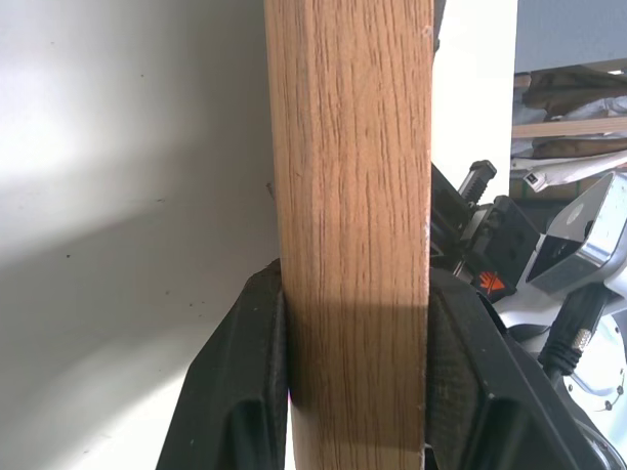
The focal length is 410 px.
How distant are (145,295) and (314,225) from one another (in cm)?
7.8

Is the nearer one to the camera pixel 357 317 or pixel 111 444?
pixel 357 317

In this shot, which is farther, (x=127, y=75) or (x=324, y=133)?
(x=127, y=75)

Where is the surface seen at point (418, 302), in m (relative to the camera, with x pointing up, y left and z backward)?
(-0.012, -0.018, -0.070)

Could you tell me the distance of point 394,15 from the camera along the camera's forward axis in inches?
2.60

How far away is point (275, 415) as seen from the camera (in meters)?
0.061

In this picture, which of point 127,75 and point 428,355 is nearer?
point 428,355

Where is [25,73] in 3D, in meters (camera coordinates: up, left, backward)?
(0.039, 0.069, -0.095)

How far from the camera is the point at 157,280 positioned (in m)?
0.126

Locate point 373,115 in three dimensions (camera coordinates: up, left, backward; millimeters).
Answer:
(20, -10, -67)

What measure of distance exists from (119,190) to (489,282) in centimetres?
14.9

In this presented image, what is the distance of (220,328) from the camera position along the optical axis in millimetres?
70

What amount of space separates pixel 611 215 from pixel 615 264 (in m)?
0.019

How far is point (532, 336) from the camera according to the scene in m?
0.191

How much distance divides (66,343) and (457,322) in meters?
0.099

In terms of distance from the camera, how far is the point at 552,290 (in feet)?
0.521

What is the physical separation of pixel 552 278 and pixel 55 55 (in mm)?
179

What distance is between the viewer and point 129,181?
118 mm

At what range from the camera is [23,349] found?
0.320 feet

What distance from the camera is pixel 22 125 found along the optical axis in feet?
0.311
